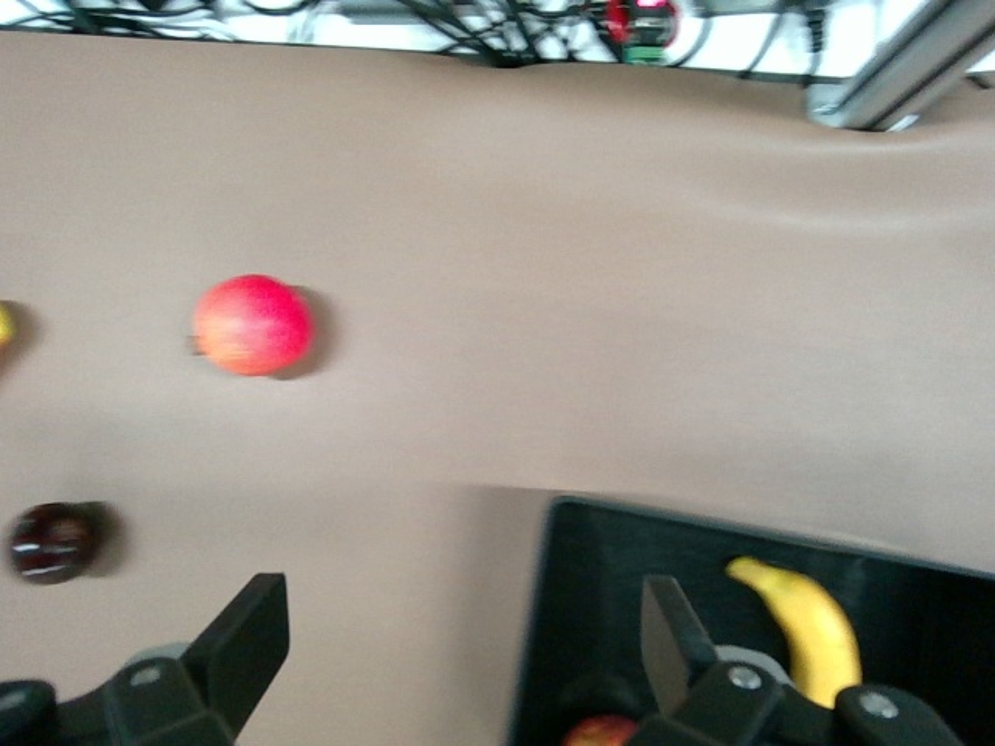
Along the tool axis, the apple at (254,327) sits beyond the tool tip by 263 mm.
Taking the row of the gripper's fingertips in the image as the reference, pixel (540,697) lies below it.
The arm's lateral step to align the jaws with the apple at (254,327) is 164 mm left.
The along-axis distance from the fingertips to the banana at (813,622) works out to 246 mm.
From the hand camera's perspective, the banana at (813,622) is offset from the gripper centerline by 131 mm down.
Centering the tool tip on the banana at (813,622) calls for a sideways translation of 229 mm right.
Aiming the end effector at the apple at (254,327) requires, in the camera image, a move up.
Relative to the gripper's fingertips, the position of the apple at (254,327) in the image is higher.
